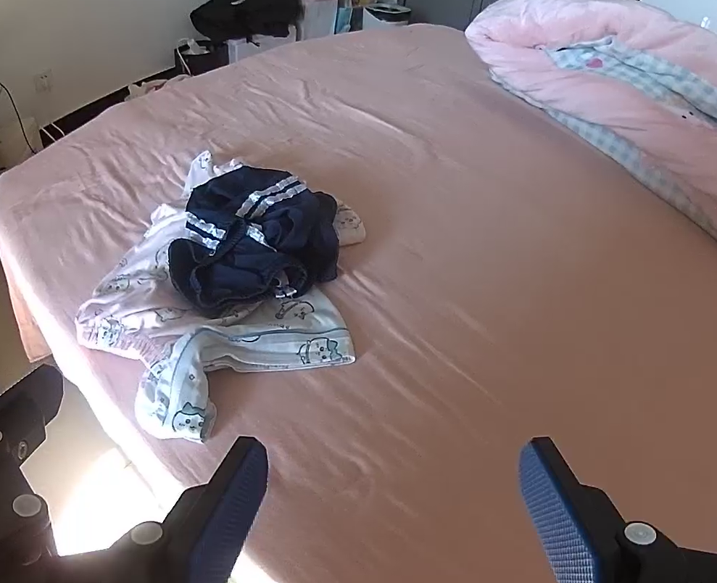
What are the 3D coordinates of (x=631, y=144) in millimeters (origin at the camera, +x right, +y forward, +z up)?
(482, 669, 275)

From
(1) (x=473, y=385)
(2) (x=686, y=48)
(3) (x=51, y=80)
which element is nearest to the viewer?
(1) (x=473, y=385)

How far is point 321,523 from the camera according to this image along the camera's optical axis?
32.0cm

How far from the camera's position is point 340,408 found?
39.1 centimetres

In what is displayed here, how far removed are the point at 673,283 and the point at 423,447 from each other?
45.5 centimetres

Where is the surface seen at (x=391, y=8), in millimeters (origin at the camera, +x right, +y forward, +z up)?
(135, 2021, 1494)

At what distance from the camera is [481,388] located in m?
0.410

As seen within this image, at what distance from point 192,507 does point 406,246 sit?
1.546 ft

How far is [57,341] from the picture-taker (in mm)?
445

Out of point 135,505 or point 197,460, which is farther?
point 135,505

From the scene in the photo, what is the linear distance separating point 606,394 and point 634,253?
0.274 m

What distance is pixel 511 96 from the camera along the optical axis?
90.8 centimetres

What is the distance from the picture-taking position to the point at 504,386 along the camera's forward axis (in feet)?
1.355

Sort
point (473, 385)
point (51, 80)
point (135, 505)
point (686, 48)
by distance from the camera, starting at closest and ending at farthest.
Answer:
point (473, 385)
point (686, 48)
point (135, 505)
point (51, 80)

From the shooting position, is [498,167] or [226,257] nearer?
[226,257]

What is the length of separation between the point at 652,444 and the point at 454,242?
335 millimetres

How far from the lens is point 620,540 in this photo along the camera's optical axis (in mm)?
70

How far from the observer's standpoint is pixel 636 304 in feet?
1.639

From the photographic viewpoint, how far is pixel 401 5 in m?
2.317

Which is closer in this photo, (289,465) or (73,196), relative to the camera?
(289,465)

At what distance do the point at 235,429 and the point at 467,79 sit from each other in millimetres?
911

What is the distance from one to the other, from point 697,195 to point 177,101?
980 mm

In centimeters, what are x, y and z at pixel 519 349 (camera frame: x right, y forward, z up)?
(16.7, 44.4, -5.9)
